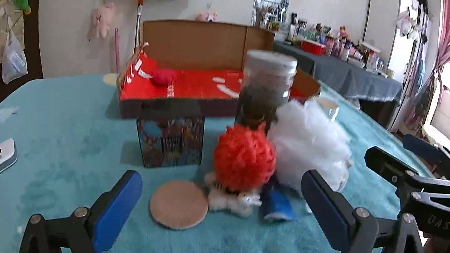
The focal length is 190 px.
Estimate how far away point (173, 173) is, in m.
0.202
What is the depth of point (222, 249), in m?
0.133
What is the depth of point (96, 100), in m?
0.324
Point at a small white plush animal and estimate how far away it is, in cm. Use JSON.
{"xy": [240, 203], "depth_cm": 16.0}
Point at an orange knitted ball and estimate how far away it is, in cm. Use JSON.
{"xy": [244, 155], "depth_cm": 14.8}
